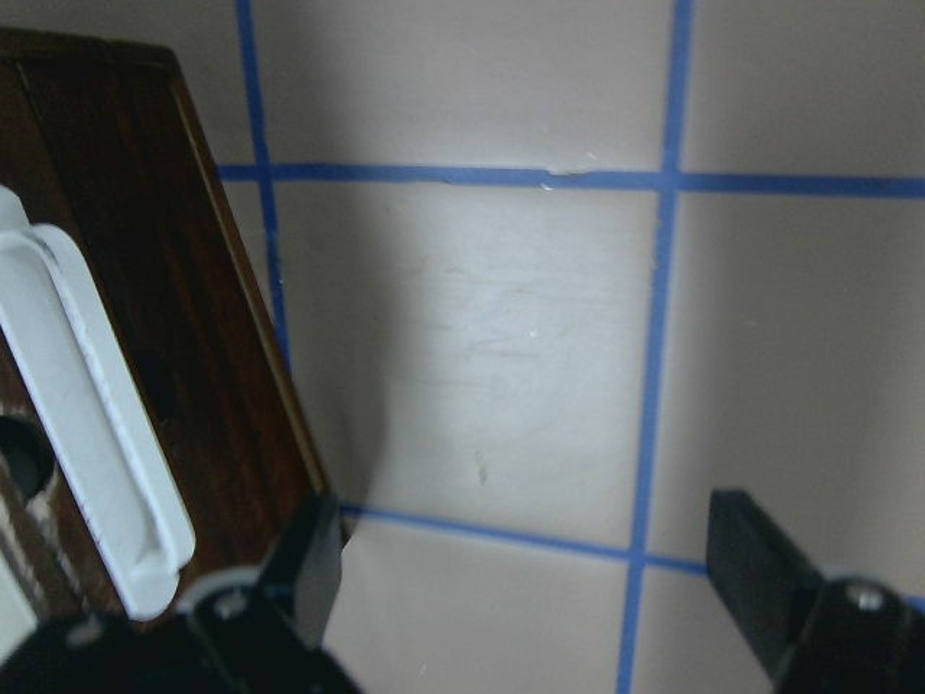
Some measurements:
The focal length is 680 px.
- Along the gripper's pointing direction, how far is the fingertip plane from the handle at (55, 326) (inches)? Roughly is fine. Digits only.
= 5
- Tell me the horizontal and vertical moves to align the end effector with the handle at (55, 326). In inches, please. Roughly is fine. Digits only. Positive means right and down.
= -7, -1
